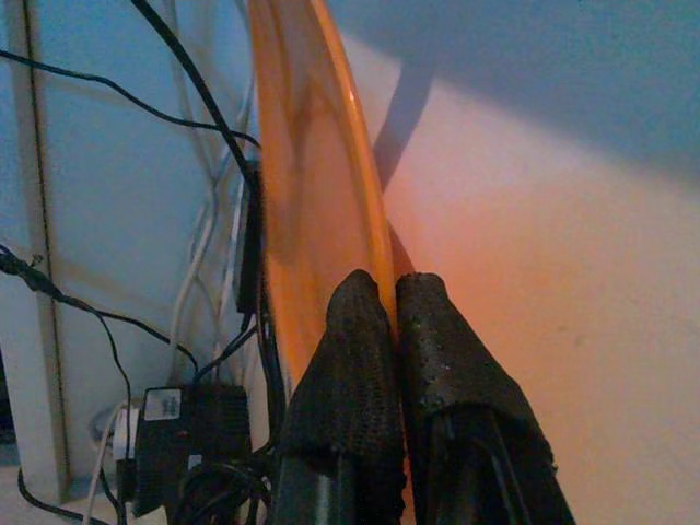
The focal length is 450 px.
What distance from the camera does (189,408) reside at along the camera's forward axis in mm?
450

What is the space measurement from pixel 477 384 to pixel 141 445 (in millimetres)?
450

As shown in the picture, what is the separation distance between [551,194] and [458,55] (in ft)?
0.21

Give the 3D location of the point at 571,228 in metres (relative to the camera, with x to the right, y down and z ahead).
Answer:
(0.047, -0.008, 0.097)

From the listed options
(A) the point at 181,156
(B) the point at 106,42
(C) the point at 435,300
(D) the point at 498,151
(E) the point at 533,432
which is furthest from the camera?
(A) the point at 181,156

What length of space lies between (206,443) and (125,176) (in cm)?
25.7

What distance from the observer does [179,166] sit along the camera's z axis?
1.208 ft

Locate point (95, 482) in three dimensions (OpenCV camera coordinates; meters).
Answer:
(-0.284, 0.238, 0.476)

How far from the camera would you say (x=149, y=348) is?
1.516ft

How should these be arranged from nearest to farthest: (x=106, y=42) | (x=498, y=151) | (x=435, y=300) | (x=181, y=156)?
(x=435, y=300)
(x=498, y=151)
(x=106, y=42)
(x=181, y=156)

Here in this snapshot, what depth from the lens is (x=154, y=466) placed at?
41.9cm

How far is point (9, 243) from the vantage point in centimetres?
35.9

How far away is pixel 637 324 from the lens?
0.274 ft

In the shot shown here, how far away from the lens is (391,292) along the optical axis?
93 mm

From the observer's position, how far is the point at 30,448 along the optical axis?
19.11 inches

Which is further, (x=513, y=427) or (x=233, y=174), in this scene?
(x=233, y=174)

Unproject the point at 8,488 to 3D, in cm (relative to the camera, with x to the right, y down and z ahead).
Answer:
(-41.5, 26.6, 52.2)

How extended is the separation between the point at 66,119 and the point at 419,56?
0.945 ft

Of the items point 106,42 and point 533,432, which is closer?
point 533,432

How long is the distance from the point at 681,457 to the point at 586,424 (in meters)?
0.02

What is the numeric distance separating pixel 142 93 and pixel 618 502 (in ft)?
1.19

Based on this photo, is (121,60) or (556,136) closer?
(556,136)

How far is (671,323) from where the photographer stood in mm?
78
